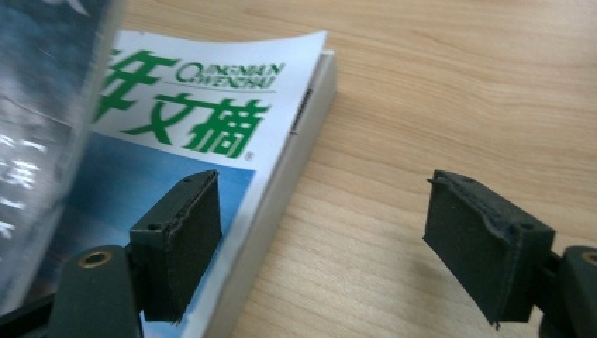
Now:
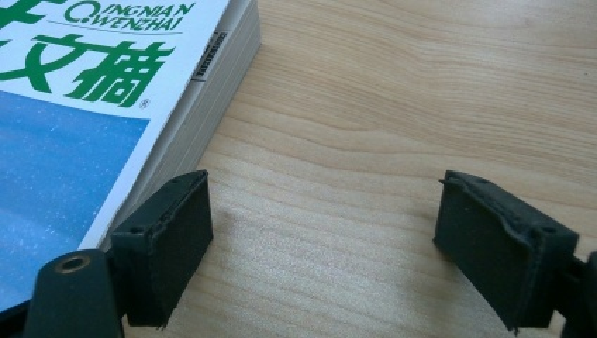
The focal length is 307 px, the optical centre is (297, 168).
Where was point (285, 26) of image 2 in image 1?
[356, 73]
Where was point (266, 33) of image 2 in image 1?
[340, 80]
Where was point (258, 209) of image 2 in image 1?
[343, 247]
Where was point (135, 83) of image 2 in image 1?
[239, 137]
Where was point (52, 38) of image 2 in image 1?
[168, 97]
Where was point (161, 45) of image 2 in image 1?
[257, 102]
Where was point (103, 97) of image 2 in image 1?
[214, 149]
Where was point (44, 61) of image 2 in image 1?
[163, 117]
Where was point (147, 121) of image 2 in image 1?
[252, 172]
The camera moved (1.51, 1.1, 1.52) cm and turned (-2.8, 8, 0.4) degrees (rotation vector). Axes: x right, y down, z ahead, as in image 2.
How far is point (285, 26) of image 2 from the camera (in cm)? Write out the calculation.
Same point in image 1: (356, 73)
Lens distortion: small
With the camera's turn undone = (356, 73) rotated by (2.8, -8, -0.4) degrees = (312, 58)
Parallax in y = 58 − 26 = 32 px
Pixels from centre = 58 − 168 = -110 px
Depth = (focal length × move down − pixels from centre × move ahead) / parallax = (307 × 1.1 − (-110) × 1.52) / 32 = (337.7 − (-167.2)) / 32 = 504.9 / 32 = 15.8 cm
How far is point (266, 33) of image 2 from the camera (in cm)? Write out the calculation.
Same point in image 1: (340, 80)
Lens distortion: small
With the camera's turn undone = (340, 80) rotated by (2.8, -8, -0.4) degrees = (297, 64)
Parallax in x = 297 − 266 = 31 px
Pixels from centre = 297 − 297 = 0 px
Depth = (focal length × move right − pixels from centre × move ahead) / parallax = (307 × 1.51 − 0 × 1.52) / 31 = (463.57 − 0) / 31 = 463.57 / 31 = 15.0 cm
